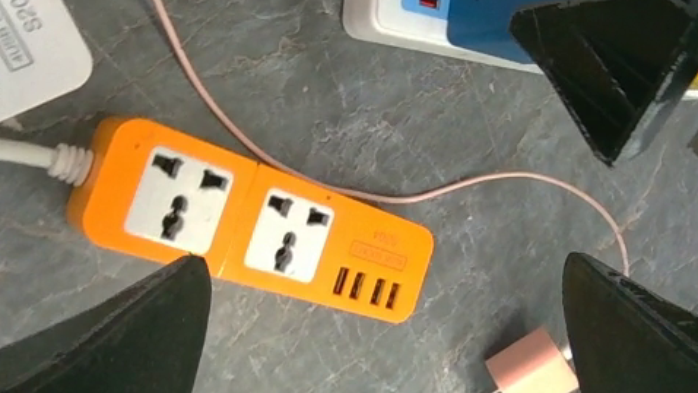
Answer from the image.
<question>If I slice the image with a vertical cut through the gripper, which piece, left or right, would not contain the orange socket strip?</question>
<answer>right</answer>
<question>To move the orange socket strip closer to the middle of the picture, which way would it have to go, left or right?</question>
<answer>right</answer>
